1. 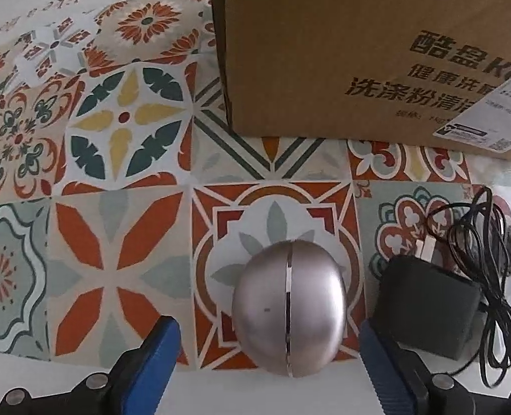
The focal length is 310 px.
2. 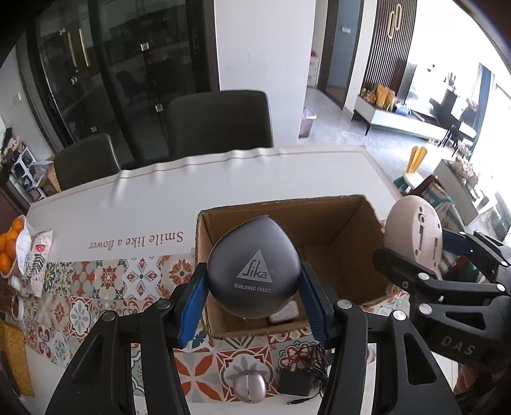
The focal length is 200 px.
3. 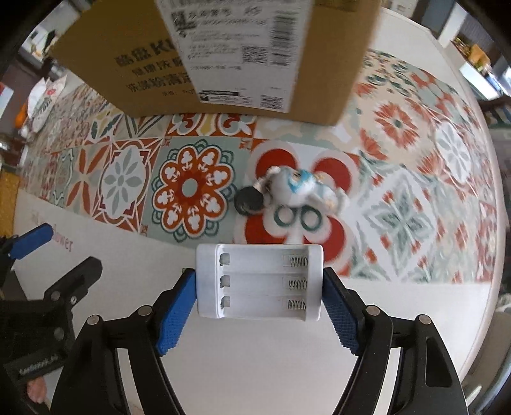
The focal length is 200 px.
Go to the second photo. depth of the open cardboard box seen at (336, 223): 0.296 m
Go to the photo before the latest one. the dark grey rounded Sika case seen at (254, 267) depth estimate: 0.097 m
